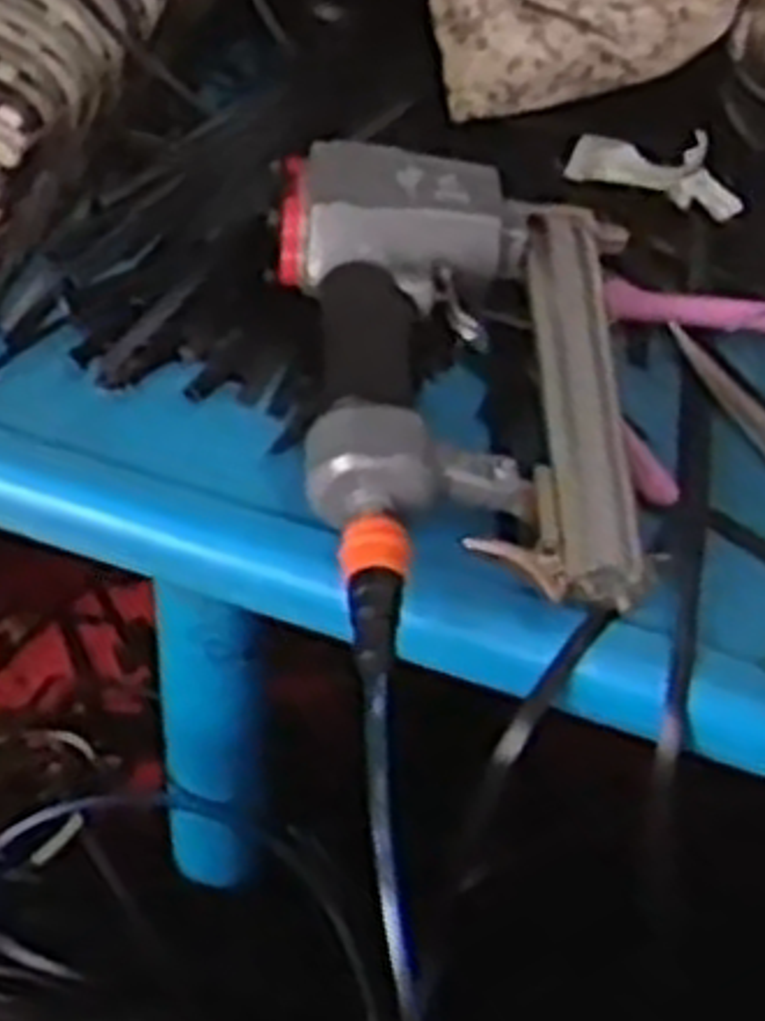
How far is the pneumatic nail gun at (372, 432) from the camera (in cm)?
68.9
